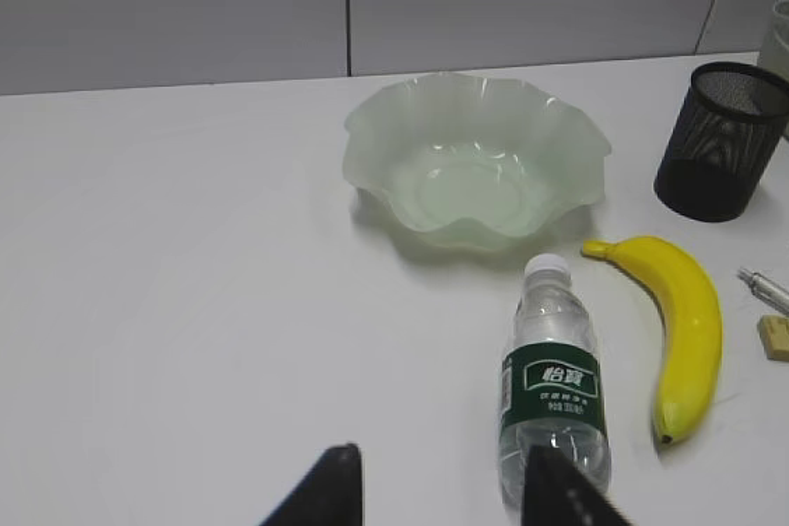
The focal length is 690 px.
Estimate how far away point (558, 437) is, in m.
0.360
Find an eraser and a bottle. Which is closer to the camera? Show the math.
Eraser: pixel (779, 332), depth ≈ 47.2 cm
Bottle: pixel (553, 404), depth ≈ 36.2 cm
Compare the depths: 36.2 < 47.2
Closer to the camera: bottle
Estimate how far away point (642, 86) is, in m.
0.725
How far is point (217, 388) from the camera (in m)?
0.426
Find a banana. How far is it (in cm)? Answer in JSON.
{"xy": [676, 280], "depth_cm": 47.3}
